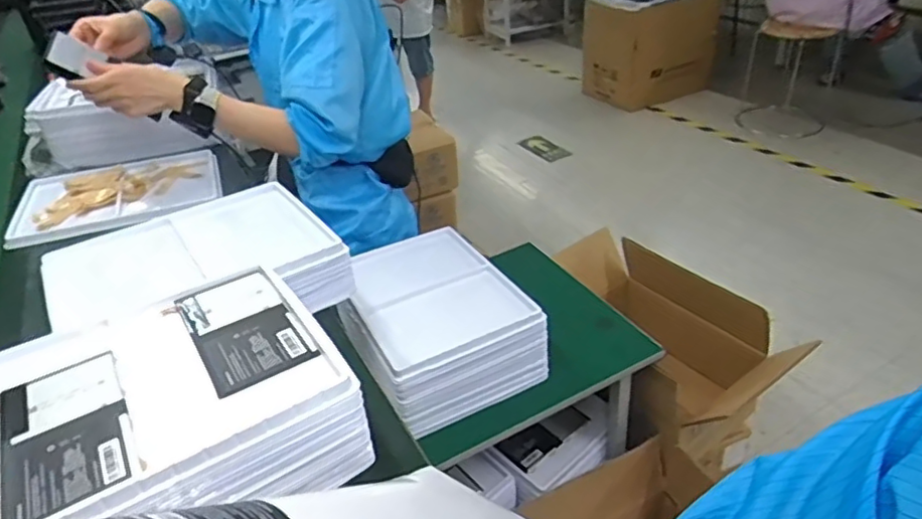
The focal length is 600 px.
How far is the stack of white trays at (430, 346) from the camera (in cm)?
96.4
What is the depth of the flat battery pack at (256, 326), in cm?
58.1
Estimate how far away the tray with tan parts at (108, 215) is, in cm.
105.7
